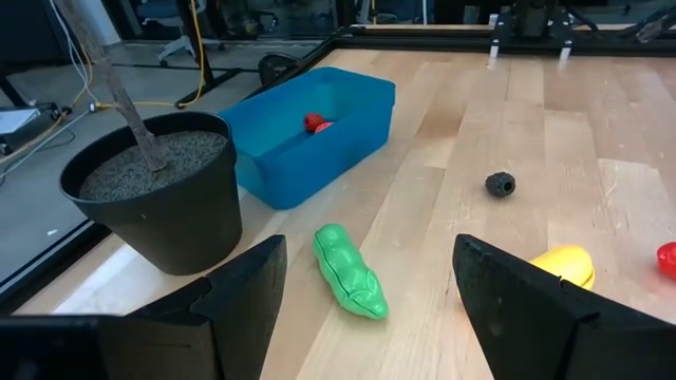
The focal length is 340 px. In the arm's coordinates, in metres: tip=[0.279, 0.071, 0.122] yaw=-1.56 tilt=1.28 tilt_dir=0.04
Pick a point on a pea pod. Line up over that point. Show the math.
Pea pod: at (352, 272)
Where the gripper would land: below the image
Gap right in the image ≈ -0.011 m
Gap up in the image ≈ 0.078 m
Image right, in the arm's axes = (cos(yaw), sin(yaw)) = (cos(-1.56), sin(-1.56)) = (0.011, -1.000)
Image up, in the arm's axes = (-sin(yaw), cos(yaw)) = (1.000, 0.011)
Move = gap right · image right + gap up · image up = -0.011 · (0.011, -1.000) + 0.078 · (1.000, 0.011) = (0.078, 0.012) m
Target = tip + move = (0.279, 0.071) + (0.078, 0.012) = (0.357, 0.083) m
Length of the move = √(0.078² + 0.012²) = 0.079 m
Lined up already (within 0.02 m)? 0.079 ≥ 0.02, so no
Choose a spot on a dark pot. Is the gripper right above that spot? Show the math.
Dark pot: at (158, 194)
Where the gripper would land: below the image
Gap right in the image ≈ -0.128 m
Gap up in the image ≈ 0.093 m
Image right, in the arm's axes = (cos(yaw), sin(yaw)) = (cos(-1.56), sin(-1.56)) = (0.011, -1.000)
Image up, in the arm's axes = (-sin(yaw), cos(yaw)) = (1.000, 0.011)
Move = gap right · image right + gap up · image up = -0.128 · (0.011, -1.000) + 0.093 · (1.000, 0.011) = (0.092, 0.129) m
Target = tip + move = (0.279, 0.071) + (0.092, 0.129) = (0.371, 0.200) m
Length of the move = √(0.092² + 0.129²) = 0.158 m
Lined up (within 0.02 m)? 0.158 ≥ 0.02, so no
